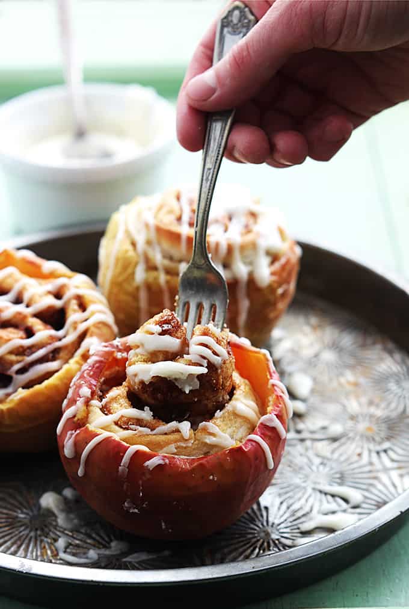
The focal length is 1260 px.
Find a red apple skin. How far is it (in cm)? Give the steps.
Location: (176, 478)
Edge pixels: (67, 473), (282, 451)
Size in pixels = √((282 - 67)² + (473 - 451)²) = 216 px
Real size ≈ 7.5 cm
Distance = focal length · real size / size in pixels = 1260 · 7.5 / 216 = 43.8 cm
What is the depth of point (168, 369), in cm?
42.7
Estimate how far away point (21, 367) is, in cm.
47.9
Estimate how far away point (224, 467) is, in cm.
42.8
